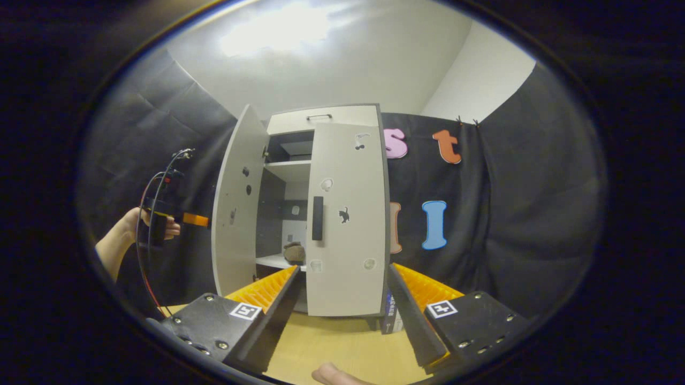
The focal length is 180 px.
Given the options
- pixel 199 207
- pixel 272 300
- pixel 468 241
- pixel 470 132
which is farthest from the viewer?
pixel 470 132

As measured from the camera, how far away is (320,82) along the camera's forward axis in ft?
5.316

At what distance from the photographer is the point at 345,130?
62.5cm

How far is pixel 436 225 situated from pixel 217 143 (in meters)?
1.449

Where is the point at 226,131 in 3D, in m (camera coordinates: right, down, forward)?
(-0.791, -0.497, 0.879)

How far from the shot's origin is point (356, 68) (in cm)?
139.4

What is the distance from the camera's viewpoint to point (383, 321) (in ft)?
1.477

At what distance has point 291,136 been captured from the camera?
0.715m

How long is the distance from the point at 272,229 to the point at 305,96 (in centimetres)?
200.7

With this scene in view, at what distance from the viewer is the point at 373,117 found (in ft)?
2.149

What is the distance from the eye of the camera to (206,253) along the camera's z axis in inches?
26.87

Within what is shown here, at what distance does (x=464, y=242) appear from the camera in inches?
32.50

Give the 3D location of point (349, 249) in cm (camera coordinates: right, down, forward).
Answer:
(2.0, 19.3, 52.5)

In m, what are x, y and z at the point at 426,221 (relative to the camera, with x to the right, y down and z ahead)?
(0.474, 0.157, 0.885)

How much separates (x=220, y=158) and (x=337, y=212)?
2.924 ft

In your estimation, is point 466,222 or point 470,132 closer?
point 466,222

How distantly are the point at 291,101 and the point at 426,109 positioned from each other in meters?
1.898

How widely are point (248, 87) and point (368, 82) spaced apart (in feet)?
4.969

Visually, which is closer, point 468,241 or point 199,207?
point 199,207

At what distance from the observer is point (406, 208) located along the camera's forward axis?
2.985 ft

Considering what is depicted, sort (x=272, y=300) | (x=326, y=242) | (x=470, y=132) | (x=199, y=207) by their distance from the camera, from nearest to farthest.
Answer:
(x=272, y=300)
(x=326, y=242)
(x=199, y=207)
(x=470, y=132)

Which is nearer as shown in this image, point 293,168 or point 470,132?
point 293,168

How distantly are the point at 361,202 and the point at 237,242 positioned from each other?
447 mm
